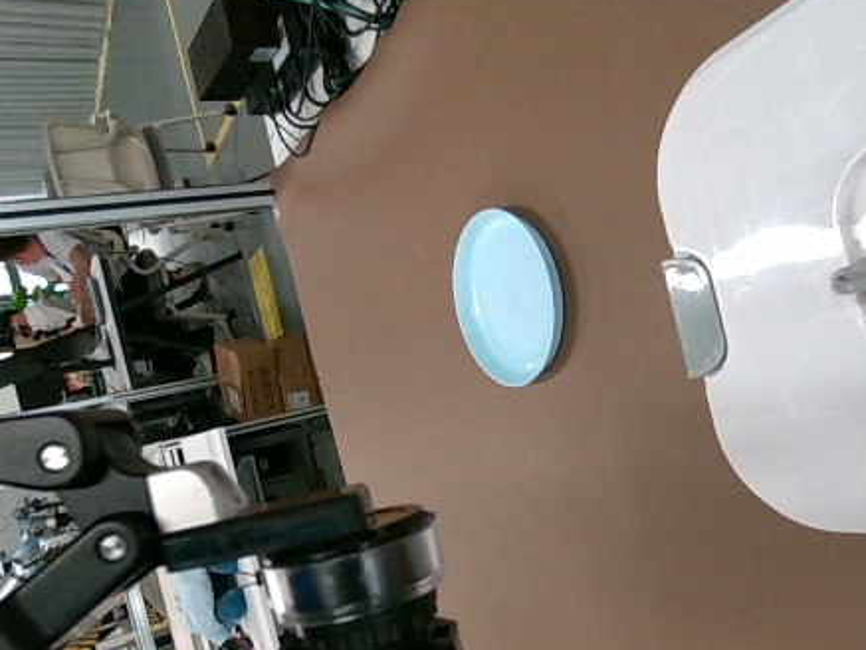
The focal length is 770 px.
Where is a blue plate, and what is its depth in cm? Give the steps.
Pixel: (510, 302)
Opposite edges: (507, 213), (507, 385)
Size in pixels = 385 - 213 = 172 px
True size ≈ 18.2 cm
Depth = focal length * true size / size in pixels = 770 * 18.2 / 172 = 81.5 cm
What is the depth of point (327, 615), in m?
0.142
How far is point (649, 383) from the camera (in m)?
0.668
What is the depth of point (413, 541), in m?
0.148
